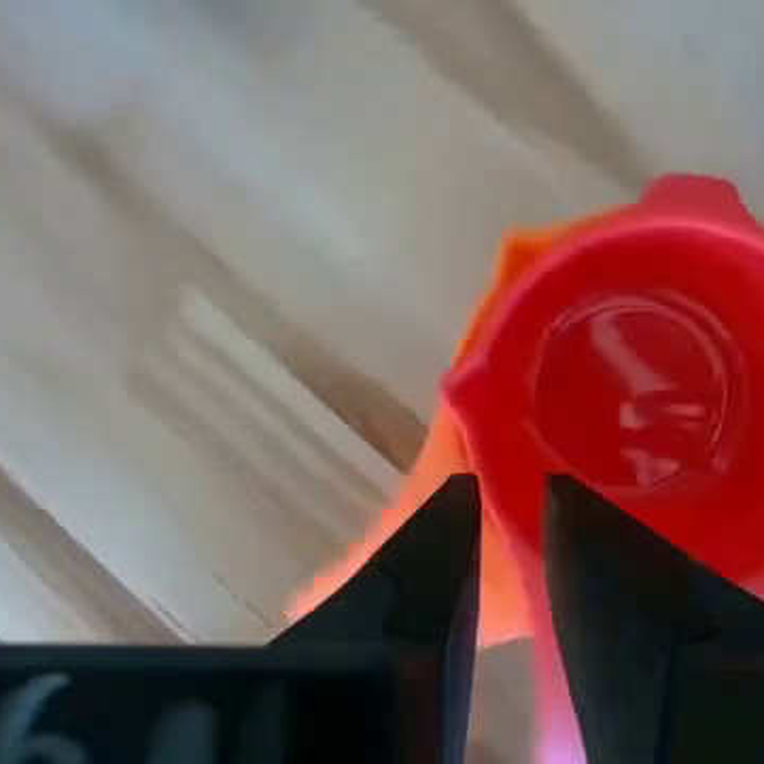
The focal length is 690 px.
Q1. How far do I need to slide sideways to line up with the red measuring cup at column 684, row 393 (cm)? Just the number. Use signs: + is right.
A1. +4.4

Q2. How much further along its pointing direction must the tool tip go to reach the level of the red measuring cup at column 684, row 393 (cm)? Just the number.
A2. 5.6

